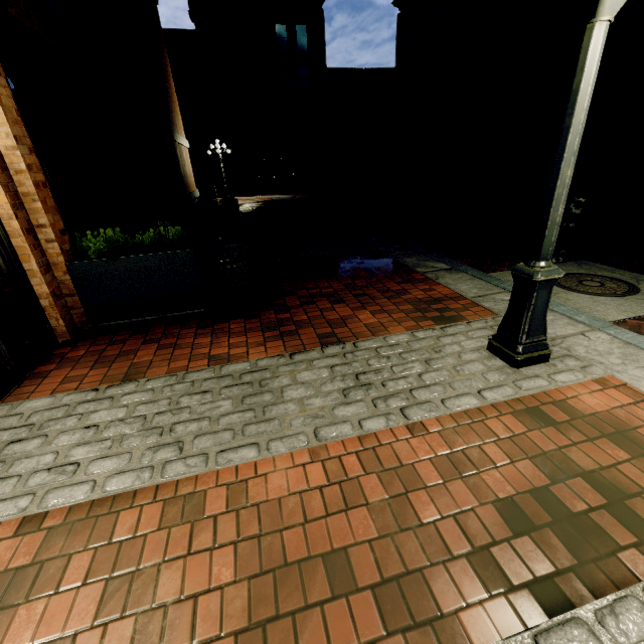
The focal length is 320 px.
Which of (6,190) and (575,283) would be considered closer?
(6,190)

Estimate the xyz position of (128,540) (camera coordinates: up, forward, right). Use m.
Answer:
(-1.17, 1.72, -1.04)

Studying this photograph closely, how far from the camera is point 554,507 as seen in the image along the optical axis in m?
1.75

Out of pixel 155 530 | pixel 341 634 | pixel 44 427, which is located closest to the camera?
pixel 341 634

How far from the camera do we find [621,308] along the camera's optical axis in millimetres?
4066

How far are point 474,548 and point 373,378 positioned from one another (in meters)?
1.42

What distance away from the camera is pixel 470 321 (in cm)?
372

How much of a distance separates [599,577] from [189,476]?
219 centimetres

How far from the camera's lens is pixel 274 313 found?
4.31 m

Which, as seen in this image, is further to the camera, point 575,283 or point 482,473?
point 575,283

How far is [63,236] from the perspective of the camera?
3.91 m

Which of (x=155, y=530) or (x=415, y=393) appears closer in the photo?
(x=155, y=530)

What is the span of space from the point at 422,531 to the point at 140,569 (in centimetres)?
143

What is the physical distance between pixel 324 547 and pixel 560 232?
30.9ft

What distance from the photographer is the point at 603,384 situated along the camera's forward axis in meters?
2.64

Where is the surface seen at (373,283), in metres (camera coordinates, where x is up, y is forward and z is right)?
(0.62, 5.14, 0.83)

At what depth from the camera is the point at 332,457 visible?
2139 mm

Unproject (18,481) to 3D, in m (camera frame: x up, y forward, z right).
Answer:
(-1.03, 2.07, -1.95)

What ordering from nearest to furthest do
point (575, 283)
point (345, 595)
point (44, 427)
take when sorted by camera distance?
1. point (345, 595)
2. point (44, 427)
3. point (575, 283)

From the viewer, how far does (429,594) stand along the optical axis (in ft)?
4.71

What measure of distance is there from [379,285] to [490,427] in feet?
10.1

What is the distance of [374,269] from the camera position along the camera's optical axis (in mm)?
5840

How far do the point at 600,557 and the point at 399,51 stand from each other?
40221 mm
